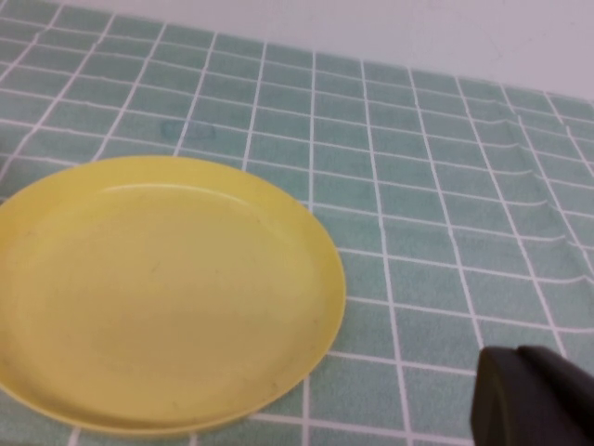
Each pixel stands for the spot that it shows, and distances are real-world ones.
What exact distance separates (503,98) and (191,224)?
343 millimetres

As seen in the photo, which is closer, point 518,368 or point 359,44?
point 518,368

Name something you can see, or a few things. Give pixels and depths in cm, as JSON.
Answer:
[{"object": "yellow plate", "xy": [158, 289], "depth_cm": 30.0}]

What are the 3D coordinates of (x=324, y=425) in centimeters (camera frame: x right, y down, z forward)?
(1.6, 9.0, 26.0)

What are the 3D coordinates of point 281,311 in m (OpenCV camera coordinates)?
(-0.004, 0.045, 0.304)

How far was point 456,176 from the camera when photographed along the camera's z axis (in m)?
0.43

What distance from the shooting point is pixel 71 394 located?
24.5cm

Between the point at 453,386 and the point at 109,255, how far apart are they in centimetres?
19.6

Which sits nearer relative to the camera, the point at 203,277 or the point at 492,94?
the point at 203,277

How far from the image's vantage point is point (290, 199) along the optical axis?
0.35 m

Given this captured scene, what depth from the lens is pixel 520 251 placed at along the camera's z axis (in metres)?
0.38

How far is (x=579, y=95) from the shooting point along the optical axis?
1.825ft

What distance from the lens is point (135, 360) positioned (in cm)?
26.7

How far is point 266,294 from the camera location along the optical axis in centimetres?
31.1

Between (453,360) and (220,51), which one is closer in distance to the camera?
(453,360)

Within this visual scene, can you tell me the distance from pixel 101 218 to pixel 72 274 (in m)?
0.04

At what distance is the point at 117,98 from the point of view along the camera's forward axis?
42.4 centimetres

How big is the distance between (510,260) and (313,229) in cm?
13.5
